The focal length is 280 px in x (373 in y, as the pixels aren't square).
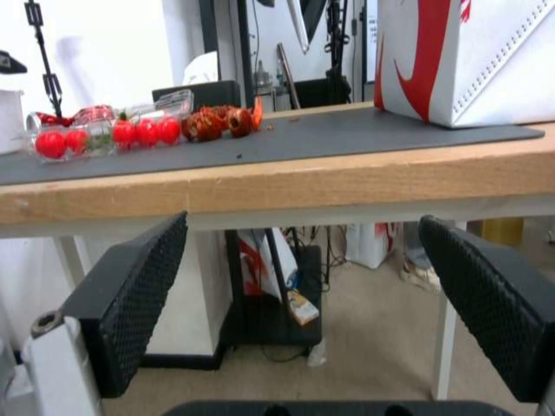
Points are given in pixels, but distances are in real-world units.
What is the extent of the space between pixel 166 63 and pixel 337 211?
84.4 centimetres

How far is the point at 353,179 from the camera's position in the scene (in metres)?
0.194

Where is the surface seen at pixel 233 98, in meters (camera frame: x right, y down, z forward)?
(-0.123, -0.228, 0.775)

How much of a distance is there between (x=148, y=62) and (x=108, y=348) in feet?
3.159

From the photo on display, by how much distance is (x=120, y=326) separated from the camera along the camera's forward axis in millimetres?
74

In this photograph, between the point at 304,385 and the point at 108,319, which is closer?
the point at 108,319

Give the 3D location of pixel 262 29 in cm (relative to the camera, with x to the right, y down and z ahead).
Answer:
(-15.2, -128.7, 268.9)

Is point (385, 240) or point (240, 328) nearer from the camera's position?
point (240, 328)

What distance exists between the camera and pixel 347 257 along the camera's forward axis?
1.727m

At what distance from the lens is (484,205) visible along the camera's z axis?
0.193 meters

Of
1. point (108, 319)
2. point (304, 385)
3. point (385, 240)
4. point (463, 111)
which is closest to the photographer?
point (108, 319)

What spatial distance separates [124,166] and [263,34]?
2708mm

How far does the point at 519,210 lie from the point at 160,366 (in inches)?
50.36

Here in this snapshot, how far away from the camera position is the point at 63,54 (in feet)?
2.999

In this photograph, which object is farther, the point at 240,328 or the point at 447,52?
the point at 240,328

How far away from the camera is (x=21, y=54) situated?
0.934 metres

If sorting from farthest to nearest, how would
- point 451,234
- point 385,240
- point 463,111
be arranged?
point 385,240, point 463,111, point 451,234

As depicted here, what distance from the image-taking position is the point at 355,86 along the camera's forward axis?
242.2 centimetres

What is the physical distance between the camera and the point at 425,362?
1090mm

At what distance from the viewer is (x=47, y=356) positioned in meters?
0.062

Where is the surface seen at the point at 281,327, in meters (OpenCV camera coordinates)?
(0.011, 0.378, 1.189)

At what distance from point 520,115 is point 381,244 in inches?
57.50

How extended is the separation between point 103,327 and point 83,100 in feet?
3.631
